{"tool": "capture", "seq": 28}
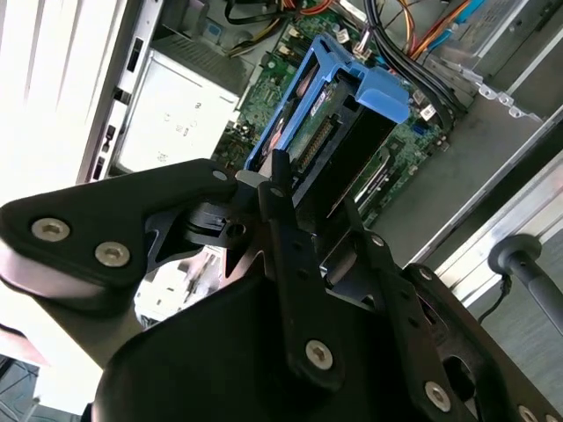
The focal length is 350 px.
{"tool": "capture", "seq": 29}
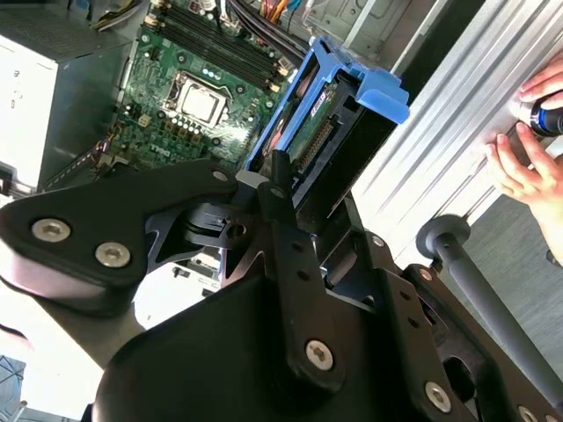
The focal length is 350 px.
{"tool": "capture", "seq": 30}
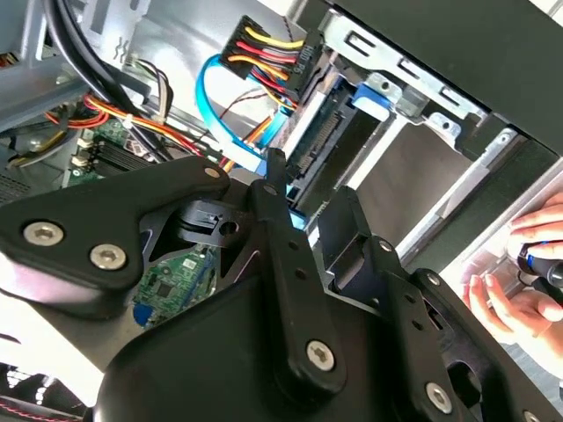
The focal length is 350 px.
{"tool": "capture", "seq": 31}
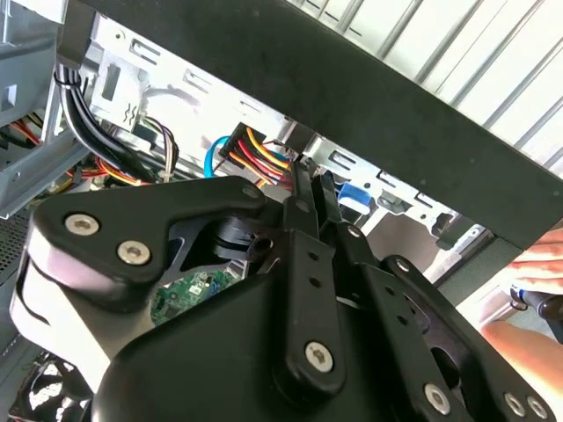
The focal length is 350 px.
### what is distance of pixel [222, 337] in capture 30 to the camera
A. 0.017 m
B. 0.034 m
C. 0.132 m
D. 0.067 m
D. 0.067 m

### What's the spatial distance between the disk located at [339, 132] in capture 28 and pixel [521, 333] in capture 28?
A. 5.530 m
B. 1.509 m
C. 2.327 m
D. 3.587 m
C. 2.327 m

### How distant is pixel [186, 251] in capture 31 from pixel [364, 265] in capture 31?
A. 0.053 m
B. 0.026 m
A. 0.053 m

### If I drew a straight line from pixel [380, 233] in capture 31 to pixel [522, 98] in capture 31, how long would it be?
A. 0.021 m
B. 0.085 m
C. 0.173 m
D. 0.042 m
C. 0.173 m

